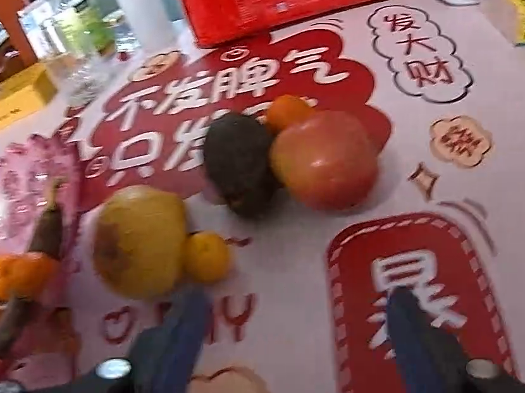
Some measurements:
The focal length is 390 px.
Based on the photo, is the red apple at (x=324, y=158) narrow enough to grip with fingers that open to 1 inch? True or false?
False
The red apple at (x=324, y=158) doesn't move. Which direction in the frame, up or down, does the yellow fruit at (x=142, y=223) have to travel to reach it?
up
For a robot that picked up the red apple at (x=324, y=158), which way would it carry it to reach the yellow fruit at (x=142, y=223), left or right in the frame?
left
